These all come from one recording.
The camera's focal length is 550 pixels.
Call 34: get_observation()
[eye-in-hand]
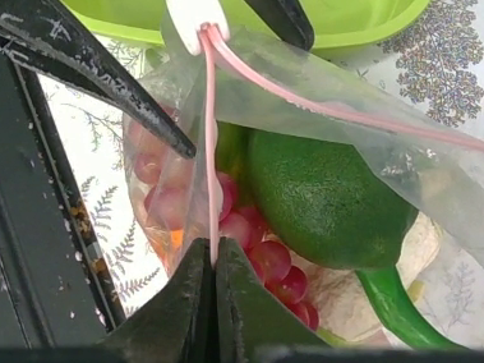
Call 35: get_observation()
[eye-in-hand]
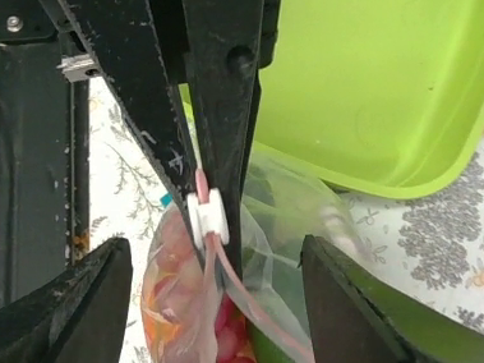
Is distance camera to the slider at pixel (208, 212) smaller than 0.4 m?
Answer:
yes
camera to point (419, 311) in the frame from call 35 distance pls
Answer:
0.095 m
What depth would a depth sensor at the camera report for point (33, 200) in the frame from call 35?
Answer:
0.455 m
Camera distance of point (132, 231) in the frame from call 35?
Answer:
0.455 m
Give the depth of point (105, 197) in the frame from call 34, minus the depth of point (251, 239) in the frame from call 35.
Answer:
0.223 m
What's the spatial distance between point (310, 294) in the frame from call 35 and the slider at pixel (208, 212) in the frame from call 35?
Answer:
0.041 m
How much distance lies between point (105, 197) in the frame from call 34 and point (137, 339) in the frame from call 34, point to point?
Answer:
0.356 m
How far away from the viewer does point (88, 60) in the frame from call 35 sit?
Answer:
0.197 m
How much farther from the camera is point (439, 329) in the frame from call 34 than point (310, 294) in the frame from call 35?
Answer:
0.251 m
